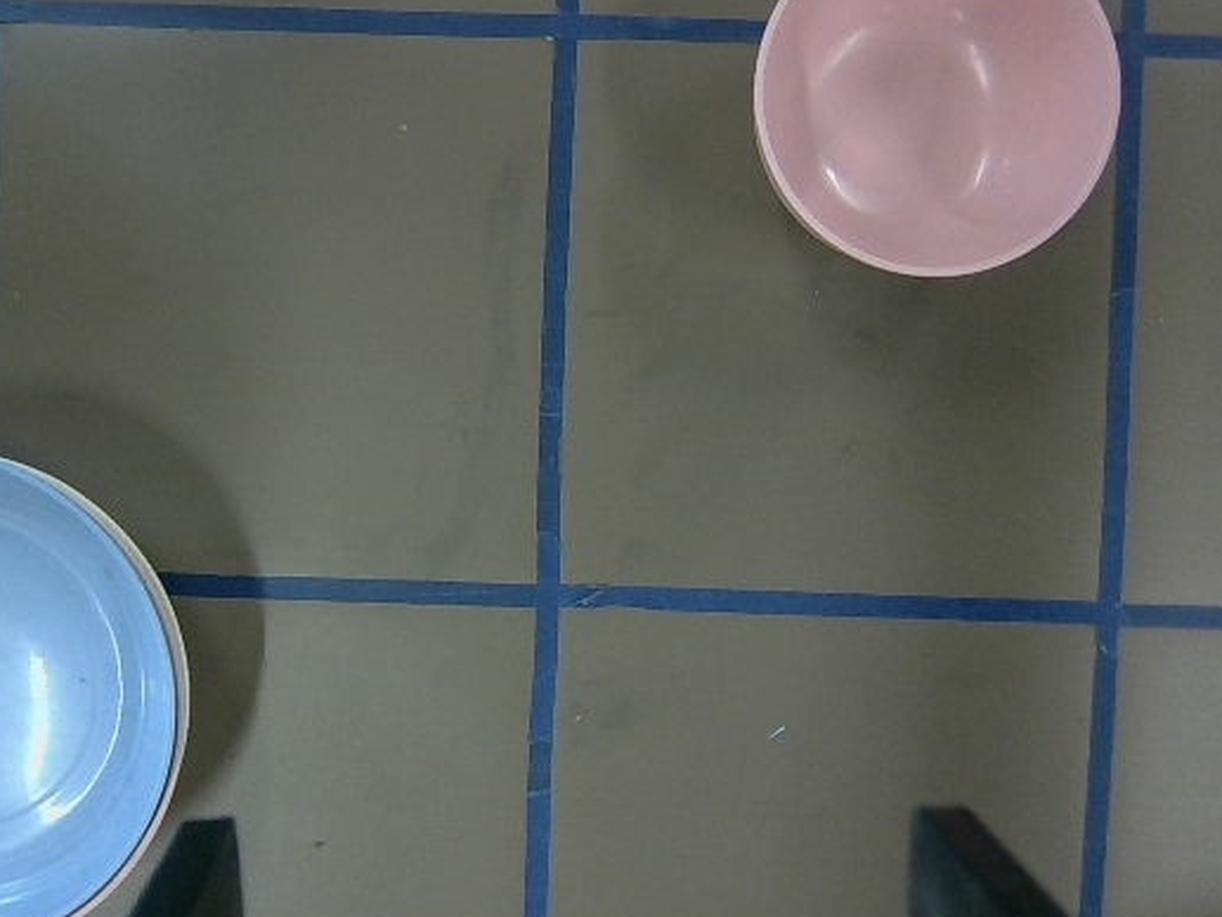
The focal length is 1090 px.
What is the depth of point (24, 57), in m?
0.46
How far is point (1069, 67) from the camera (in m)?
0.42
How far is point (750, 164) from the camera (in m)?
0.46
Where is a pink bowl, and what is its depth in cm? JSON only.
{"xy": [937, 64], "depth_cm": 44.8}
